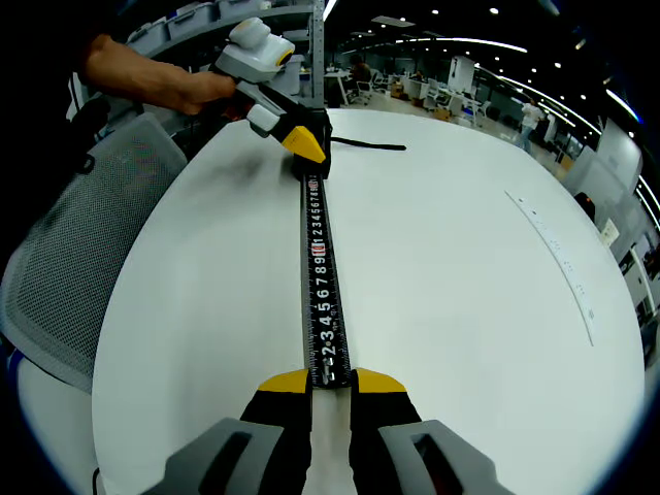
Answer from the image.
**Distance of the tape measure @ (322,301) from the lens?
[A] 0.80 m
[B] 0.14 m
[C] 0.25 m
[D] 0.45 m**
[B] 0.14 m

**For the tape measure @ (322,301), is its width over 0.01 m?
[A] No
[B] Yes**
[B] Yes

